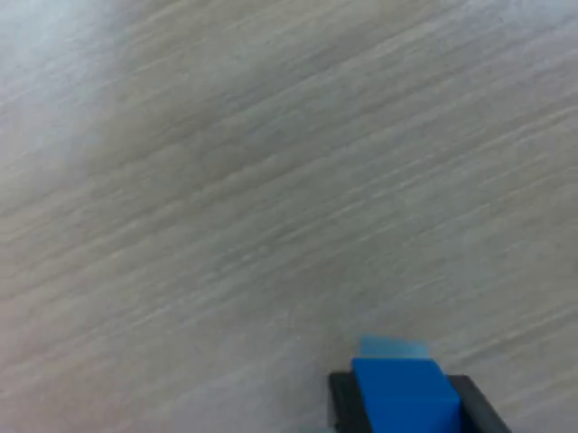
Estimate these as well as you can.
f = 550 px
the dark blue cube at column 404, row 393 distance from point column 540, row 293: 6.4 cm.
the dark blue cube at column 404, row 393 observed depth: 15.3 cm.
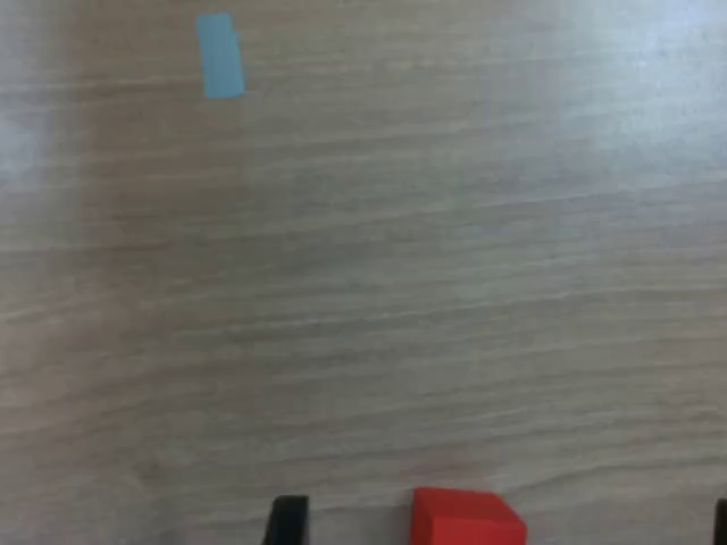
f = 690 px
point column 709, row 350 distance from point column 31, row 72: 21.6 cm.
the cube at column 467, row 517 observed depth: 18.6 cm.
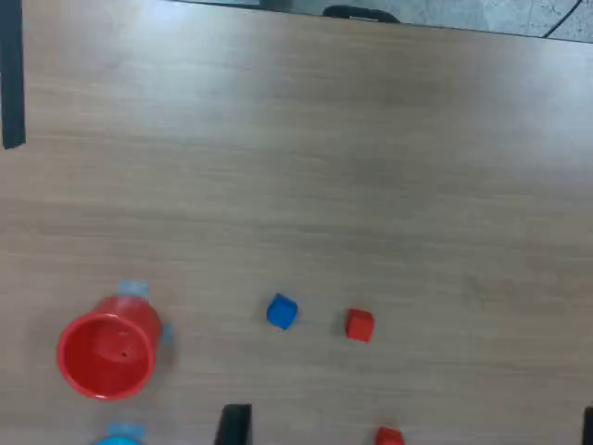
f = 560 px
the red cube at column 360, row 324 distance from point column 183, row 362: 20.7 cm.
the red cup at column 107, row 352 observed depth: 63.5 cm.
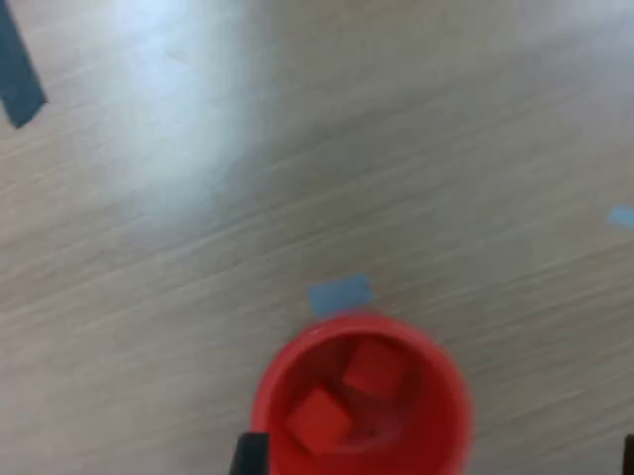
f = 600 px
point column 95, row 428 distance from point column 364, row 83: 23.9 cm.
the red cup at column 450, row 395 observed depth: 26.5 cm.
